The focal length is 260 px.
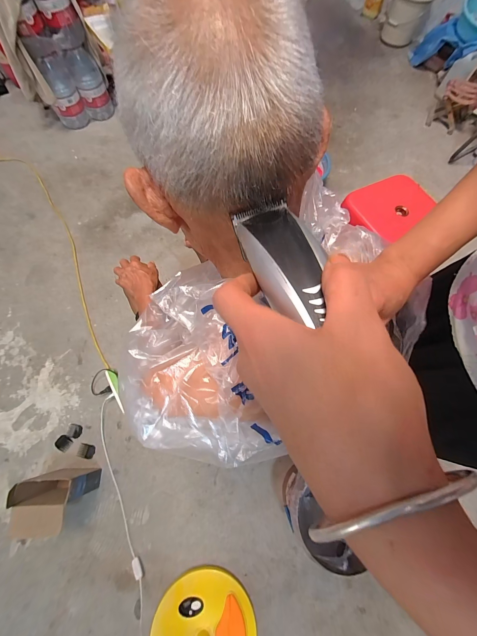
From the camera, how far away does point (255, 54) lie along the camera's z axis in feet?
0.478

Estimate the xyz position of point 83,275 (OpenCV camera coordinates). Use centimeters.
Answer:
(-73.8, -20.3, 121.8)

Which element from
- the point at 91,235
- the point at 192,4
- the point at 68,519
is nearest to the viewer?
the point at 192,4

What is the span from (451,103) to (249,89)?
251.3 centimetres

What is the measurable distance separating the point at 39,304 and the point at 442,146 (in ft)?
8.531

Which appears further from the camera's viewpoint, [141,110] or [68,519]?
[68,519]

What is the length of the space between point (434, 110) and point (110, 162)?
2200 millimetres

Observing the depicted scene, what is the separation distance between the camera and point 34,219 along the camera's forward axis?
131.5 cm

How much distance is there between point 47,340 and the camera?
1117 mm

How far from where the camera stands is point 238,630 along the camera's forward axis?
76.3 cm

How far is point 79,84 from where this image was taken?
156.7 cm

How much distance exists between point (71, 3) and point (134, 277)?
161.4 centimetres

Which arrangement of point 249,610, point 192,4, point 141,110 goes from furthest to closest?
point 249,610
point 141,110
point 192,4

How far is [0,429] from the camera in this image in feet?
3.248

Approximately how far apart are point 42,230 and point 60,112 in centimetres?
84.1

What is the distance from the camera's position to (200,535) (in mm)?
838

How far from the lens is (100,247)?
1.280 m

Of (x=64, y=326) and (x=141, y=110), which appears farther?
(x=64, y=326)

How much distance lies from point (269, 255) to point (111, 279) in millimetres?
1235

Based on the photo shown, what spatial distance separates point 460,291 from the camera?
1.172ft

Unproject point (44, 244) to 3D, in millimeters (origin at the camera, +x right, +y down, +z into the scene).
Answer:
(-956, -363, 1262)

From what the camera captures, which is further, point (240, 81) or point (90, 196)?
point (90, 196)

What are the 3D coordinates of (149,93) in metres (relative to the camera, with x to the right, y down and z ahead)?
(-0.056, -0.142, 0.161)
